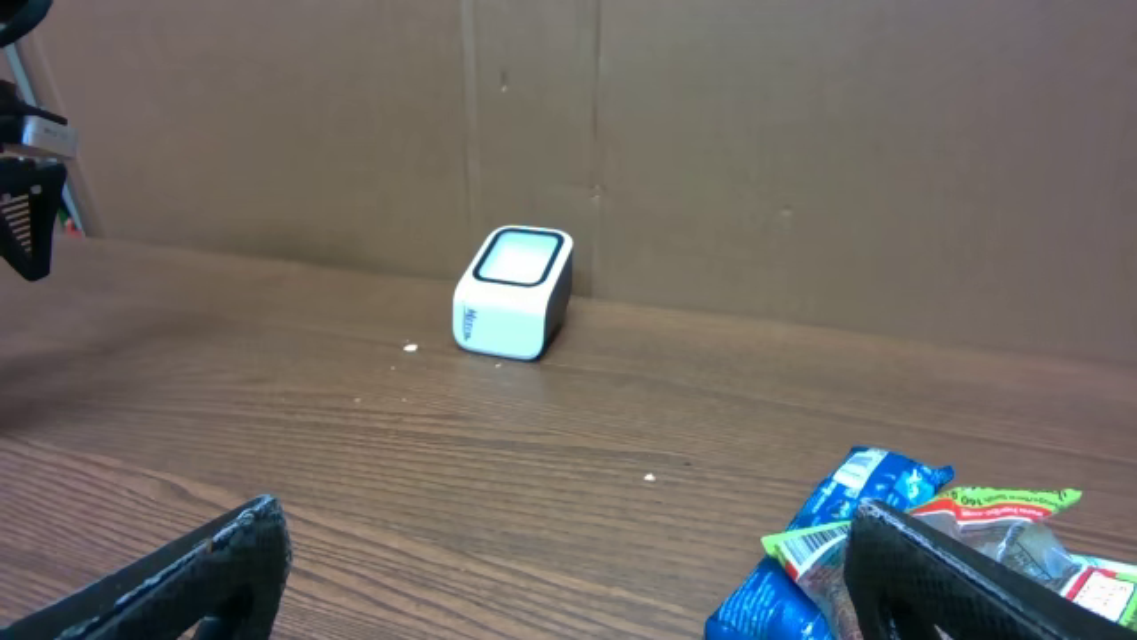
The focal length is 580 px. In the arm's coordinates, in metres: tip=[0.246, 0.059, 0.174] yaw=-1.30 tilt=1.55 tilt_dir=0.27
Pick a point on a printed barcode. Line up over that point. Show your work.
Printed barcode: pixel (803, 548)
Spot straight below the gripper: below the image
Error right in the image ~ 0.116 m
Error up in the image ~ 0.131 m
Image right, in the arm's axes = (cos(yaw), sin(yaw)) = (cos(-1.30), sin(-1.30)) = (0.267, -0.964)
Image up, in the arm's axes = (-sin(yaw), cos(yaw)) = (0.964, 0.267)
Move = error right * image right + error up * image up = 0.116 * (0.267, -0.964) + 0.131 * (0.964, 0.267) = (0.157, -0.077) m
New position = tip + move = (0.246, 0.059) + (0.157, -0.077) = (0.403, -0.018) m
Length of the move = sqrt(0.157**2 + (-0.077)**2) = 0.175 m
Lined up before moving (within 0.02 m)? 0.175 >= 0.02, so no
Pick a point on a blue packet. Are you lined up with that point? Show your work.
Blue packet: pixel (768, 612)
Spot straight below the gripper: below the image
Error right in the image ~ 0.096 m
Error up in the image ~ 0.110 m
Image right, in the arm's axes = (cos(yaw), sin(yaw)) = (cos(-1.30), sin(-1.30)) = (0.267, -0.964)
Image up, in the arm's axes = (-sin(yaw), cos(yaw)) = (0.964, 0.267)
Move = error right * image right + error up * image up = 0.096 * (0.267, -0.964) + 0.110 * (0.964, 0.267) = (0.132, -0.063) m
New position = tip + move = (0.246, 0.059) + (0.132, -0.063) = (0.378, -0.004) m
Length of the move = sqrt(0.132**2 + (-0.063)**2) = 0.146 m
Lined up (within 0.02 m)? 0.146 >= 0.02, so no
